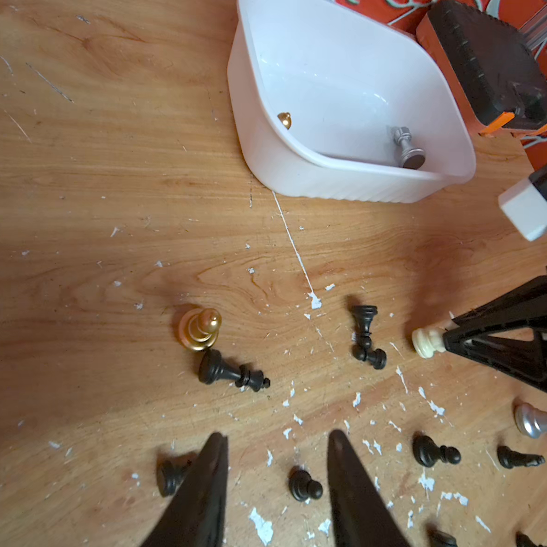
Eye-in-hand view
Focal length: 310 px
If the gold pawn at (201, 321) were slid left in the camera's view with the gripper held still, would the two get closer?
no
Zoomed in at the bottom of this image and scrolling up, which of the gold pawn at (201, 321) or the small black pawn at (429, 453) comes into view first?
the small black pawn
Name the side of the small black pawn at (429, 453) where the gold pawn at (201, 321) is, right or left.
left
